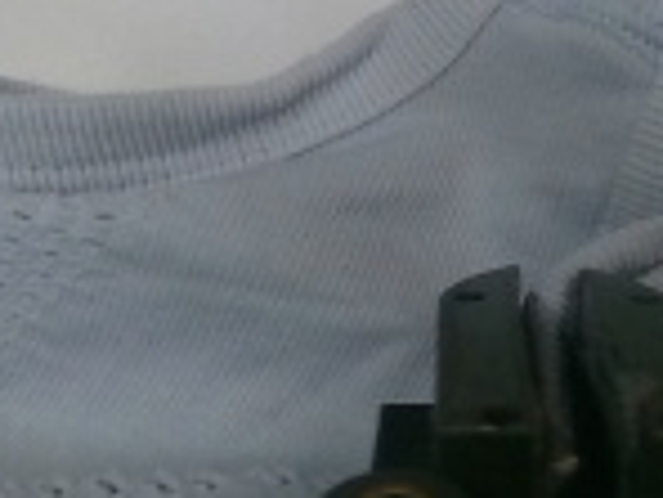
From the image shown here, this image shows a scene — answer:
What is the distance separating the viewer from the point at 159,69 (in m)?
0.169

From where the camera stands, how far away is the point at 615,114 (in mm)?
151

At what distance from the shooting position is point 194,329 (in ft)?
0.422

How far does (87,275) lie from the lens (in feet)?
0.440

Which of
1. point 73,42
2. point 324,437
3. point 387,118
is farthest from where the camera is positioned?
point 73,42

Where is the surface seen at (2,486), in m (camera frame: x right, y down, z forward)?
(-0.037, 0.027, 0.116)

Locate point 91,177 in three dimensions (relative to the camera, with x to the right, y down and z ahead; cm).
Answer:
(-3.4, -1.0, 14.8)

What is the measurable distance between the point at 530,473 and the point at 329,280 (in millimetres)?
60

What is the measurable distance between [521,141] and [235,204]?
4.5 cm

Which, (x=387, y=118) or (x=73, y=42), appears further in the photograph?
(x=73, y=42)

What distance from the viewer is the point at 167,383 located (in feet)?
0.406

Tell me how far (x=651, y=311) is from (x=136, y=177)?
0.081m

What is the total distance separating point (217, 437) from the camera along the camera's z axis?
0.388ft

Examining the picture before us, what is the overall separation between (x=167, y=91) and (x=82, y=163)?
0.058 ft

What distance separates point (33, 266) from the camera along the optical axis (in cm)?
13.5

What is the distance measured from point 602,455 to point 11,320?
0.261 ft

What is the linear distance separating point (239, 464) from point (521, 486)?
48mm

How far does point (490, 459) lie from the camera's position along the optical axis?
7.6 centimetres

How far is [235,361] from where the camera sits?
12.6 cm

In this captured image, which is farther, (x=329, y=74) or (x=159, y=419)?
(x=329, y=74)

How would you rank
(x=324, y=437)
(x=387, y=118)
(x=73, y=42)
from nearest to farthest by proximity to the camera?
(x=324, y=437)
(x=387, y=118)
(x=73, y=42)

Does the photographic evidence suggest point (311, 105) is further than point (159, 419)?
Yes

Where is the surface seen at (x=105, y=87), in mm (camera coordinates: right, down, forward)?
(-37, -26, 168)
